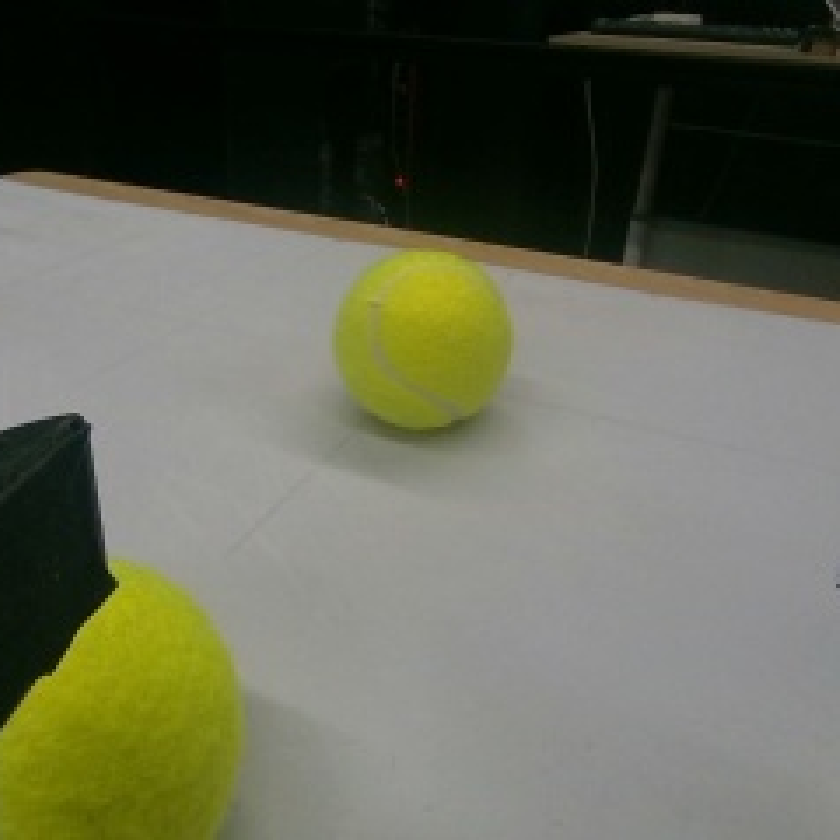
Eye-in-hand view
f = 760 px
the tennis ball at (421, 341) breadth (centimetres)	6.2
